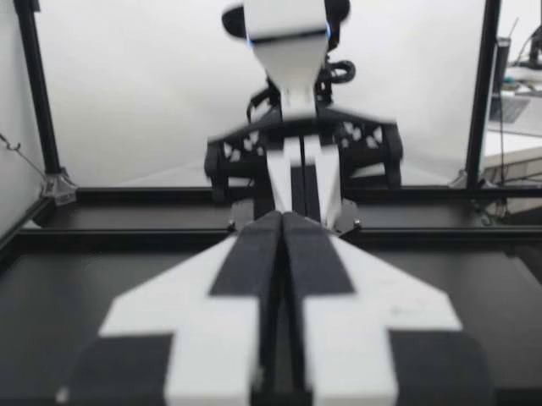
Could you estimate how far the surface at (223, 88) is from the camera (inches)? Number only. 38.0
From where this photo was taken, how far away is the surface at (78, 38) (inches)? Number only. 34.9
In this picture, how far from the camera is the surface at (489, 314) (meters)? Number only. 0.614
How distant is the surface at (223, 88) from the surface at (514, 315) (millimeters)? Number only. 611
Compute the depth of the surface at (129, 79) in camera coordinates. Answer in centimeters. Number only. 93.0
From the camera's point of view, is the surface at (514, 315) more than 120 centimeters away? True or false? false
